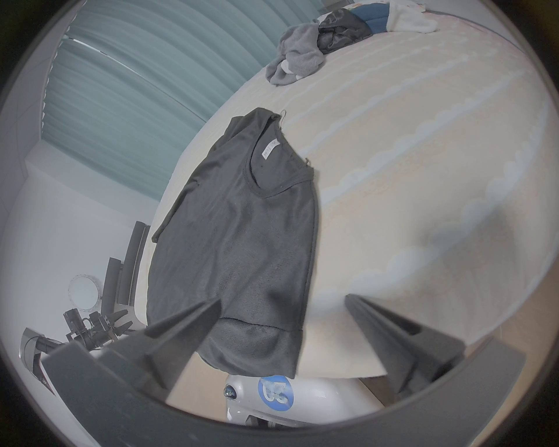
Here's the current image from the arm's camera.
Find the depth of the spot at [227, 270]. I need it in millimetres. 167 millimetres or so.
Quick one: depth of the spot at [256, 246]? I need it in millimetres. Looks like 152 millimetres.
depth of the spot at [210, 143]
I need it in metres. About 0.500 metres from the camera.
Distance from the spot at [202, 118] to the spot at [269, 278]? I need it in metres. Around 1.806 metres.
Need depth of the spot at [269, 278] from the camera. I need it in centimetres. About 12.6 centimetres from the camera.
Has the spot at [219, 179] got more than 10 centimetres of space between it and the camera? Yep
